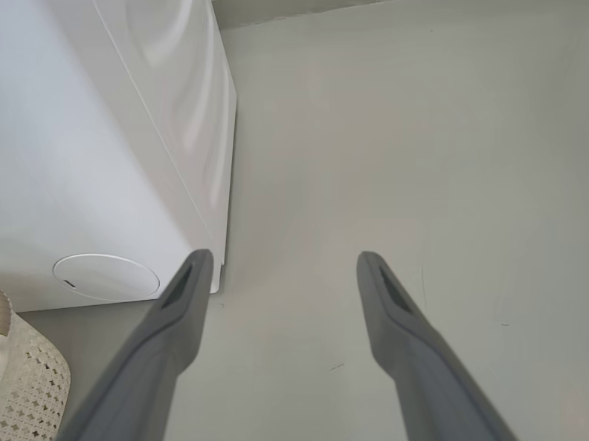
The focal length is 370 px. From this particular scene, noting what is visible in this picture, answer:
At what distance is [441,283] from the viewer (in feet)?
1.343

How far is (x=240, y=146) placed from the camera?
1.914 feet

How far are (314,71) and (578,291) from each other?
1.724 feet

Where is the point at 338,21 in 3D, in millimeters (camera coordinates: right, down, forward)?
(95, -438, 785)

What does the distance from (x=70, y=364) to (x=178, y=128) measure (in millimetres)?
298

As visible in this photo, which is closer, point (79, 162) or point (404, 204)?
point (79, 162)

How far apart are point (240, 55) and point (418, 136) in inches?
16.94

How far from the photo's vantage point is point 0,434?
11.03 inches

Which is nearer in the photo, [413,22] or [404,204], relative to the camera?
[404,204]

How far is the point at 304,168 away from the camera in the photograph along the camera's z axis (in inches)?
21.29

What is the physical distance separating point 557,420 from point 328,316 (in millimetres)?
213

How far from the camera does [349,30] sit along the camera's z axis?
29.71 inches

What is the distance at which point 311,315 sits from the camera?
40.8 cm

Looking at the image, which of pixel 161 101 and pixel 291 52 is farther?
pixel 291 52

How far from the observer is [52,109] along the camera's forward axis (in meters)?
0.208

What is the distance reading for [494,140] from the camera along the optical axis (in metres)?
0.520

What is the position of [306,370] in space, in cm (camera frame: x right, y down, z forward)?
(1.1, 14.8, 37.3)

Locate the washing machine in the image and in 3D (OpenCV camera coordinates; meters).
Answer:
[21, 157], at (-0.187, -0.043, 0.236)
